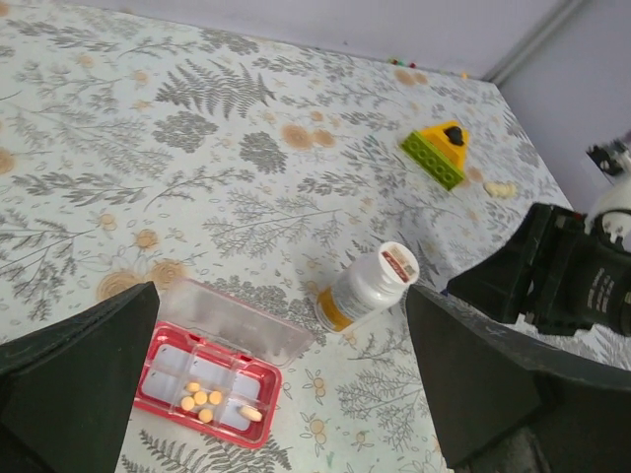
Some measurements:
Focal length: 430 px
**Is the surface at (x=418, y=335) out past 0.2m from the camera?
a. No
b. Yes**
a. No

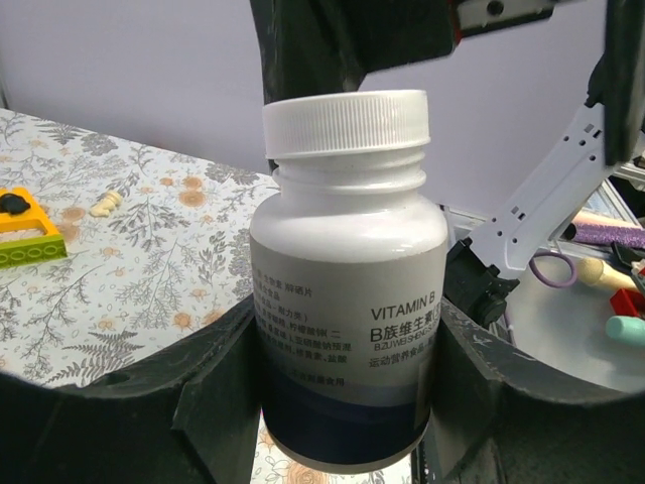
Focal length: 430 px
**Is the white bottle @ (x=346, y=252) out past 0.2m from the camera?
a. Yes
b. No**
b. No

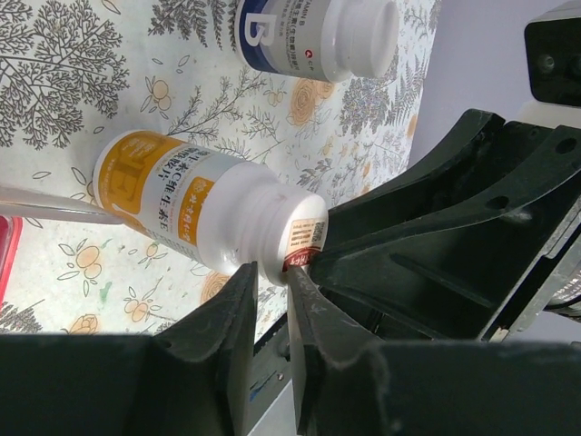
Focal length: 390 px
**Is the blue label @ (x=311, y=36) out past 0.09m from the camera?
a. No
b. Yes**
b. Yes

